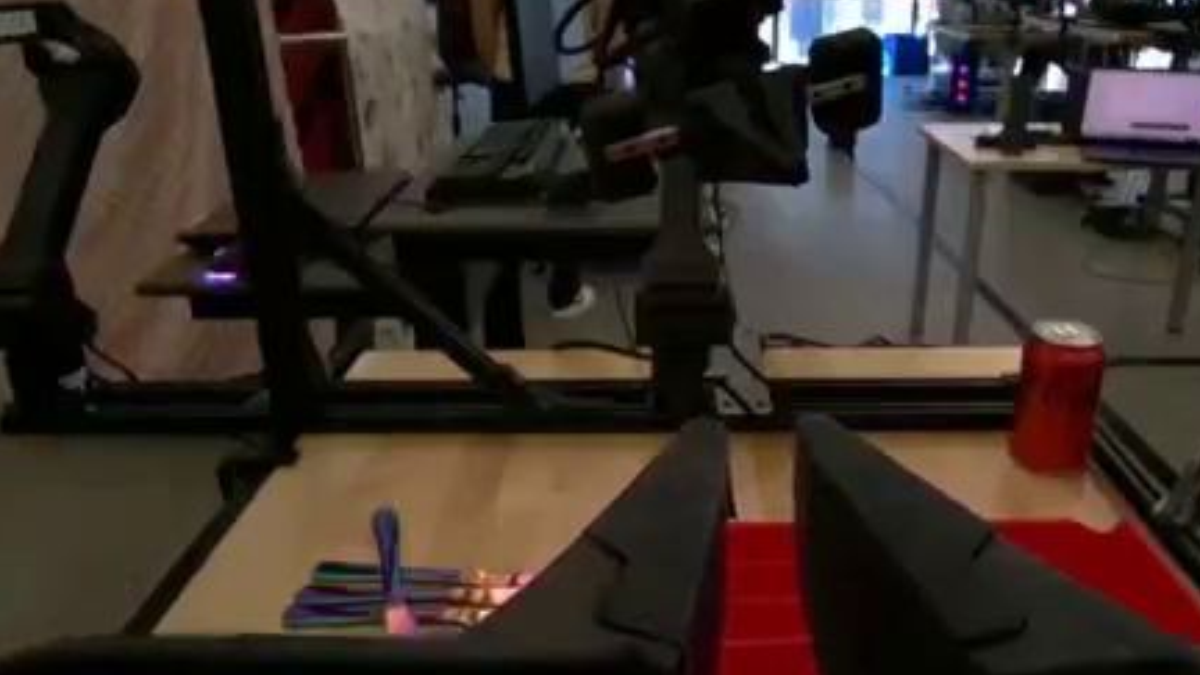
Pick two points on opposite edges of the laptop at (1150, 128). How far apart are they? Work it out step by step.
Real size ~ 24.8 cm
Opposite edges: (1149, 166), (1153, 74)
Apparent size = sqrt((1153 - 1149)**2 + (166 - 74)**2) = 92 px
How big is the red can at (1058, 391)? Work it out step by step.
Real size ~ 12.4 cm
Opposite edges: (1047, 470), (1069, 324)
Apparent size = sqrt((1069 - 1047)**2 + (470 - 324)**2) = 148 px
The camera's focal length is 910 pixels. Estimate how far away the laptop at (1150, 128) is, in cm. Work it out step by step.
Depth = focal length * real size / apparent size = 910 * 24.8 / 92 = 245.3 cm
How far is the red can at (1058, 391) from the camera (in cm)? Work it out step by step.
Depth = focal length * real size / apparent size = 910 * 12.4 / 148 = 76.2 cm
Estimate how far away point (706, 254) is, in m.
0.786
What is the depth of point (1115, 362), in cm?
281.0
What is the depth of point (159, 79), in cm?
196.4
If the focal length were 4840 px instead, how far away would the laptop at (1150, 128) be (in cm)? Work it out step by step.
Depth = focal length * real size / apparent size = 4840 * 24.8 / 92 = 1304.7 cm
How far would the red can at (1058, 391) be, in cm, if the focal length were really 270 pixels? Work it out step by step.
Depth = focal length * real size / apparent size = 270 * 12.4 / 148 = 22.6 cm
